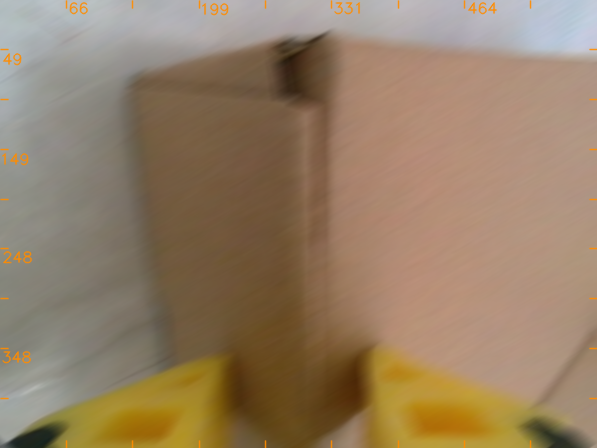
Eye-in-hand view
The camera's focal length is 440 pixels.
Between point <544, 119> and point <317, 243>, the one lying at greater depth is point <544, 119>.
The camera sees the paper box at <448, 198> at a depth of 95 mm.
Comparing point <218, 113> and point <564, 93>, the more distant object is point <564, 93>.
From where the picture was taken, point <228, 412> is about 88 mm away.
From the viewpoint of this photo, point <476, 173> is 102 mm away.
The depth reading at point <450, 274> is 106 mm.
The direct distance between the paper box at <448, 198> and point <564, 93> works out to 70 mm.
